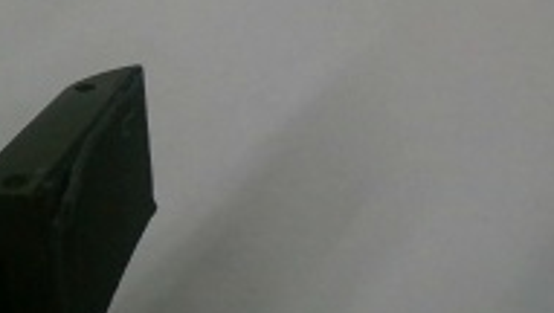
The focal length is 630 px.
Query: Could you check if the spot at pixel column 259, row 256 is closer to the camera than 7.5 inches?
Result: Yes.
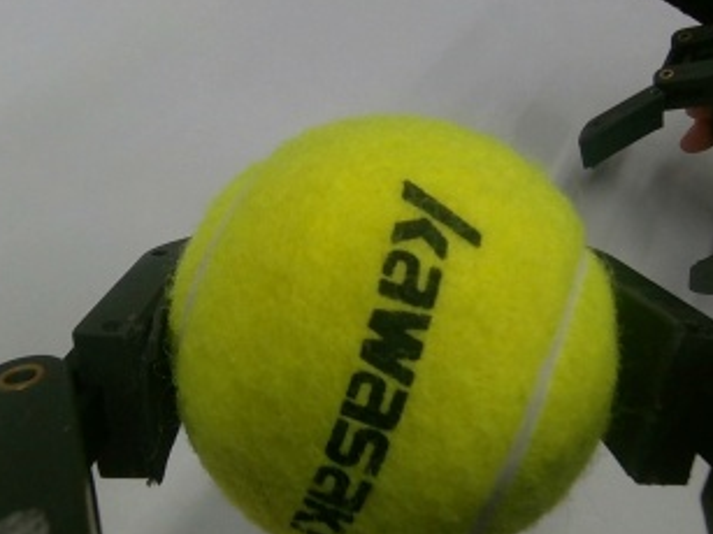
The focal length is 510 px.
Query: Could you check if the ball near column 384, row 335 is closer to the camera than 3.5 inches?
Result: Yes.
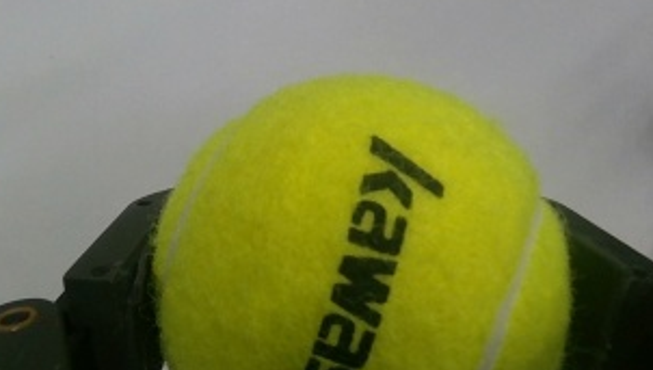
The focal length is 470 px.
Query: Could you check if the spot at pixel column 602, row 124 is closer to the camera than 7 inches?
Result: No.
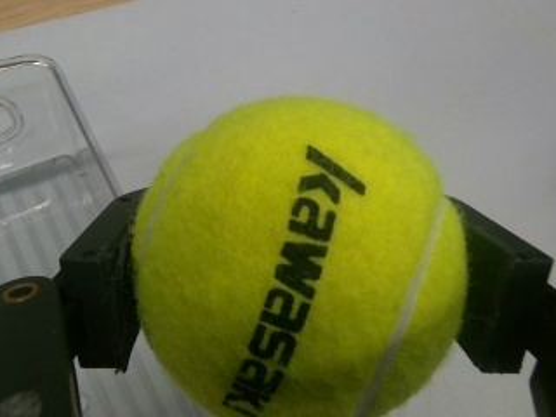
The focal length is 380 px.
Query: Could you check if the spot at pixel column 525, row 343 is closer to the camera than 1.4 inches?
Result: No.
